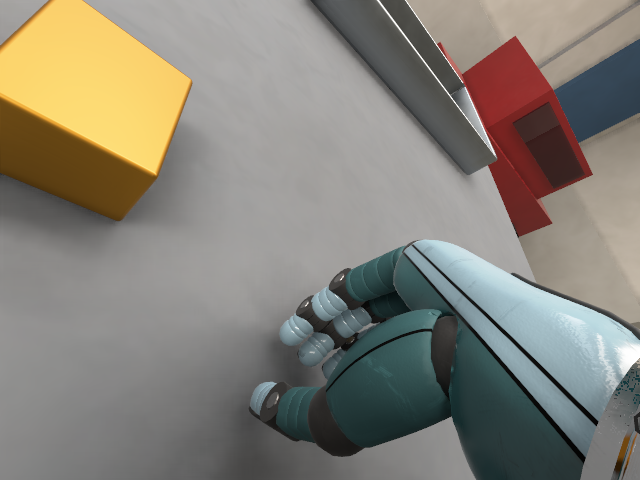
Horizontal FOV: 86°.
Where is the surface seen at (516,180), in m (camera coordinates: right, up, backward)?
(1.698, 0.514, -2.954)

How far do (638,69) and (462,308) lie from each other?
521.6 centimetres

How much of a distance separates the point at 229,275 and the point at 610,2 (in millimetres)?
4697

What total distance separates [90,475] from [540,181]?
11.977 feet

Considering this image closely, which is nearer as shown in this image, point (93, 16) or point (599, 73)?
point (93, 16)

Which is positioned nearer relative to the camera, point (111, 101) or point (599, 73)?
point (111, 101)

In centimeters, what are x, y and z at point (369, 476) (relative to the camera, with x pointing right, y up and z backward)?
(2.5, -11.9, -17.2)

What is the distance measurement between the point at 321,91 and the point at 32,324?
0.970 feet

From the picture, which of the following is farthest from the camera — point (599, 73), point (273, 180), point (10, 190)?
point (599, 73)

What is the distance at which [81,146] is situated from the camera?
0.337 feet

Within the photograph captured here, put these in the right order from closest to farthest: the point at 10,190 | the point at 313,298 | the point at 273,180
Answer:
1. the point at 10,190
2. the point at 313,298
3. the point at 273,180

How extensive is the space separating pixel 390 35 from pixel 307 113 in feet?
0.817

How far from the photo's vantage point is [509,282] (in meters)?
0.079

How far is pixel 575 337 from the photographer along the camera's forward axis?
2.25 inches

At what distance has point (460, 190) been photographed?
1.886 ft

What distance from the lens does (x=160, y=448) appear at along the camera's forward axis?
11.3 centimetres

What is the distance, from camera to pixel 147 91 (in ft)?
0.414

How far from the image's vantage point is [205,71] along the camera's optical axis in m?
0.213

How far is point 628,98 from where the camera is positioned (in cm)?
391.0

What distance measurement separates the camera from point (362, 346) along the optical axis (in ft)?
0.281

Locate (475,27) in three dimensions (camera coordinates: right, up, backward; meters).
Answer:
(1.522, 2.080, -3.347)

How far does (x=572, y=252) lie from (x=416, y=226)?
4.802 meters

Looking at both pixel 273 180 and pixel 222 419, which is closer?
pixel 222 419
